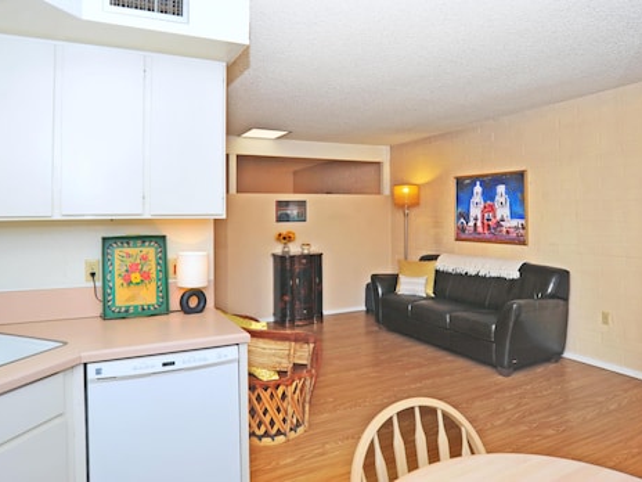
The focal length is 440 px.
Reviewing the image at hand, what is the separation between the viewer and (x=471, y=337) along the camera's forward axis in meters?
4.03

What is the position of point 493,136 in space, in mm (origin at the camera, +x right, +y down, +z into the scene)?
(1925, -1168, 4921)

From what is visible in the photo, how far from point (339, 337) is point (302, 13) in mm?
3599

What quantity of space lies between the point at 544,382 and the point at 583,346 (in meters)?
0.79

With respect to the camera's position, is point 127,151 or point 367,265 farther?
point 367,265

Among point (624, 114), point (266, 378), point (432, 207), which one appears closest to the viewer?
point (266, 378)

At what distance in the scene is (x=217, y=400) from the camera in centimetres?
191

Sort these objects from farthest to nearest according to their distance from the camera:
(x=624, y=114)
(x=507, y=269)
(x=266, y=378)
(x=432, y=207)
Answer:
(x=432, y=207) > (x=507, y=269) > (x=624, y=114) > (x=266, y=378)

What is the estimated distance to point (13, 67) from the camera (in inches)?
74.6

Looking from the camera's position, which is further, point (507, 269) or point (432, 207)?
point (432, 207)

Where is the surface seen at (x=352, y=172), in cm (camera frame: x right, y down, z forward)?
(53, -117, 750)

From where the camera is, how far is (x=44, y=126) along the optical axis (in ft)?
6.40

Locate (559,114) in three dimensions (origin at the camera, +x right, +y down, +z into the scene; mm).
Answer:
(2270, -1204, 4194)

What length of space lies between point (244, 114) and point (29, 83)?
2774mm

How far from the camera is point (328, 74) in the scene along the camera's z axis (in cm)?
334

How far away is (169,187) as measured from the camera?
85.8 inches

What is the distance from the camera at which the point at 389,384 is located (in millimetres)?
3582

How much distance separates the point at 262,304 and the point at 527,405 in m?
3.60

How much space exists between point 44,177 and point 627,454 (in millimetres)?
3380

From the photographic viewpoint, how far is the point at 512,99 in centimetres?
405

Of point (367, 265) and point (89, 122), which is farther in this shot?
point (367, 265)

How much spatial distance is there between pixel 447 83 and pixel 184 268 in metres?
2.58

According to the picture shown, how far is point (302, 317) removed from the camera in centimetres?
577
